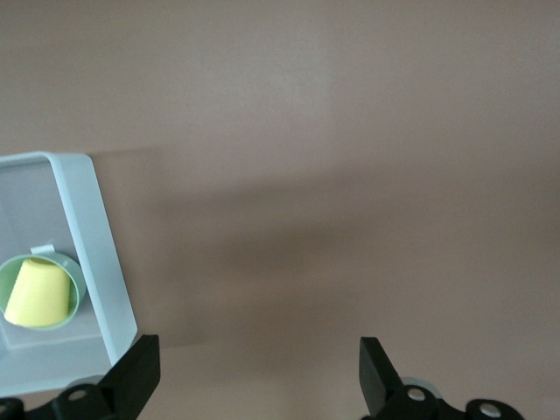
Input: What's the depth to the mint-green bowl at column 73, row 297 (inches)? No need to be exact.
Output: Approx. 21 in
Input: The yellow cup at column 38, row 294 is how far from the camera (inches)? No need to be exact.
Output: Approx. 19 in
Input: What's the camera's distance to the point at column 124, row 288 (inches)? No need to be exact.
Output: Approx. 21 in
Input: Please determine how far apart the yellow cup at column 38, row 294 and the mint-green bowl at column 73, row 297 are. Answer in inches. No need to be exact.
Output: Approx. 2 in
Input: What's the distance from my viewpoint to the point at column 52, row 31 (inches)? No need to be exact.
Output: Approx. 18 in
